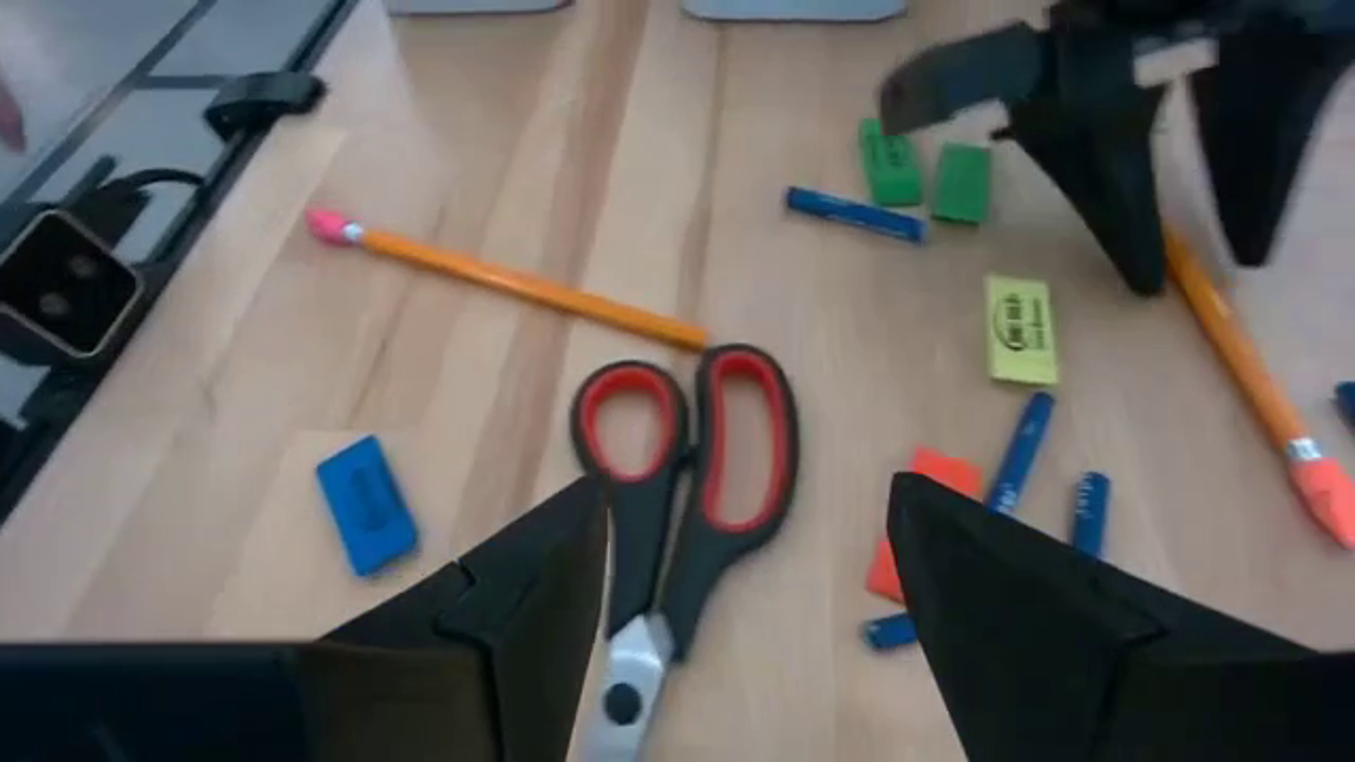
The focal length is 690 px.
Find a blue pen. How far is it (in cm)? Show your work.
Location: (811, 202)
Endpoints: (785, 194), (924, 233)
Apparent size = √((924 − 785)² + (233 − 194)²) = 144 px
Physical size ≈ 5.6 cm
Depth = focal length × physical size / apparent size = 690 × 5.6 / 144 = 26.8 cm
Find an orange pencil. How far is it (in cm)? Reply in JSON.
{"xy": [335, 229], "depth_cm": 28.9}
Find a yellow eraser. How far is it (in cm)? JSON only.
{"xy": [1023, 358], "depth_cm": 22.6}
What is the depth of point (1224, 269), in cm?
24.4
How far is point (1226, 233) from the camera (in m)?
0.24
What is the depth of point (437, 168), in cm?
31.8
